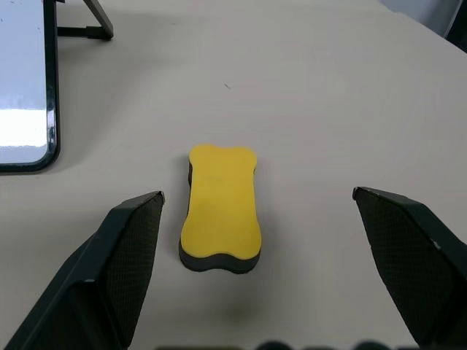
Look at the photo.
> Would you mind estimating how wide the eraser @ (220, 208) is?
Roughly 31 mm
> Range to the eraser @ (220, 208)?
Roughly 134 mm
